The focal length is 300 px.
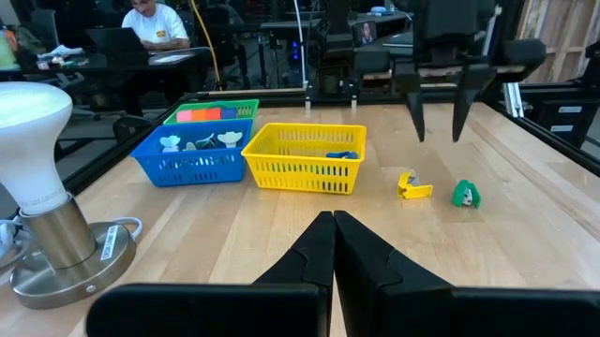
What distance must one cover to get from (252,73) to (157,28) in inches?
40.67

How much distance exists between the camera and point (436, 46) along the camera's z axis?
314mm

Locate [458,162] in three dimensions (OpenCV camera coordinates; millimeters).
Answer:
(229, -14, 442)

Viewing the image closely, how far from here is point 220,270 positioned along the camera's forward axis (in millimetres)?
285

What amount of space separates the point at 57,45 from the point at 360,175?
131.87 inches

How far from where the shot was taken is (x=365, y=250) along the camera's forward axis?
7.4 centimetres

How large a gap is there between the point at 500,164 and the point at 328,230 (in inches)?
17.39

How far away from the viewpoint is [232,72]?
2939 mm

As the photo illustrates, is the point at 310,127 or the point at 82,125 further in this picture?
the point at 82,125

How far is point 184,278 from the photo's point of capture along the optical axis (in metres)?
0.278

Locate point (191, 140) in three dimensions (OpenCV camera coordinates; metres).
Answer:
(-0.178, -0.050, 0.485)

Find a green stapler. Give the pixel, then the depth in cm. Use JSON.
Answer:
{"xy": [465, 195], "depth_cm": 35.0}

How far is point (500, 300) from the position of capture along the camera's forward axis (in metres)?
0.034

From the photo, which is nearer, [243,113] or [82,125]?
[243,113]

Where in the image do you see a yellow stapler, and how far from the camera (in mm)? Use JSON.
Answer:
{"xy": [413, 187], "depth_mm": 365}

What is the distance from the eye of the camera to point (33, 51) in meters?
2.484

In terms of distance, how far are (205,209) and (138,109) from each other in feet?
8.116

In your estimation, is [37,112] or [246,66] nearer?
[37,112]

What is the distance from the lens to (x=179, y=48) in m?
2.252
